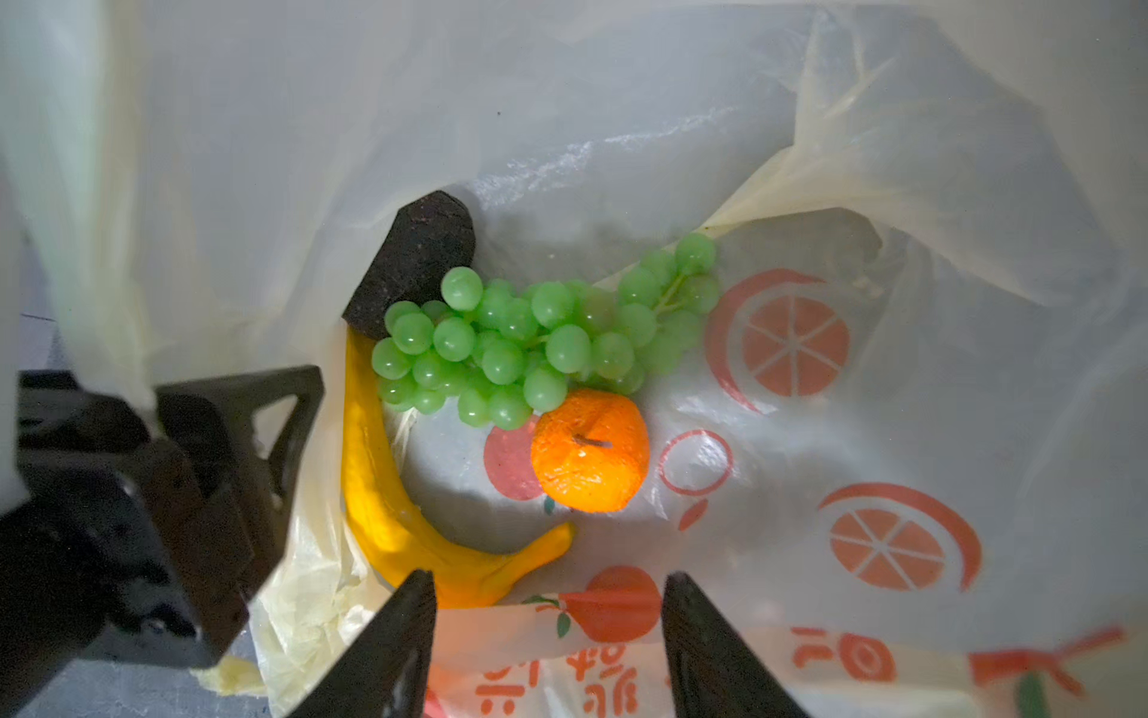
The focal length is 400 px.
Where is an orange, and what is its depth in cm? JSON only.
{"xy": [592, 440], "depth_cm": 17.5}
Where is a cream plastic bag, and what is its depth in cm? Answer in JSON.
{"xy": [628, 128], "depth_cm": 22.6}
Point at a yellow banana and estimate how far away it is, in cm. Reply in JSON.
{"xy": [400, 542], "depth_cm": 20.4}
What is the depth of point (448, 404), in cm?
23.8
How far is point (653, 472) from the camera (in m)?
0.199
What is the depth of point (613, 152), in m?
0.226
